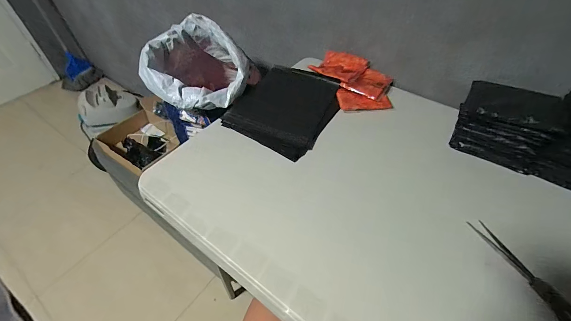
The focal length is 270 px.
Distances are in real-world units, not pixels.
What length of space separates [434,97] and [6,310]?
1580 millimetres

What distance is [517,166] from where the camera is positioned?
0.529 m

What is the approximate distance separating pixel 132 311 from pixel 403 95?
1.202 meters

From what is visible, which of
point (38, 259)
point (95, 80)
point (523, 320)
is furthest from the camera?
point (95, 80)

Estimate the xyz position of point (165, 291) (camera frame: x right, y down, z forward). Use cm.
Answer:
(-47.5, 52.1, 108.7)

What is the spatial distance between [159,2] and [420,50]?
3.819ft

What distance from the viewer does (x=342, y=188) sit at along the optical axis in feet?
1.812

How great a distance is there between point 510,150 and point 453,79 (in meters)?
0.195

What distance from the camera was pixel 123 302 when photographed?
1.073 meters

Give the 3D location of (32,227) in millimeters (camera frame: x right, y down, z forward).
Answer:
(-1281, 342, 1391)

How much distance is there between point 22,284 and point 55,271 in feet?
0.348

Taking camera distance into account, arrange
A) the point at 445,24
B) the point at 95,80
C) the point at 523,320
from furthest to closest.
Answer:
the point at 95,80 → the point at 445,24 → the point at 523,320

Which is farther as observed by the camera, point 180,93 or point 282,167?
point 180,93

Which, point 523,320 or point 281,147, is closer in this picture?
point 523,320

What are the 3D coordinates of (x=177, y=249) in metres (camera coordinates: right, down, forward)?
(-0.473, 0.391, 1.199)

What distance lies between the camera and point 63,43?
6.674 feet

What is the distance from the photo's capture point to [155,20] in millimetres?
1341

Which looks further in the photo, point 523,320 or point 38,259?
point 38,259

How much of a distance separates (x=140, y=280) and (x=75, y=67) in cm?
188.8

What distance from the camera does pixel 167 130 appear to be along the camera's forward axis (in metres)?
1.115

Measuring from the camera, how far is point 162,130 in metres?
1.104

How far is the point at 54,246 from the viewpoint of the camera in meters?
1.347

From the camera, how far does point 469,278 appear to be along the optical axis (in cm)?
41.8
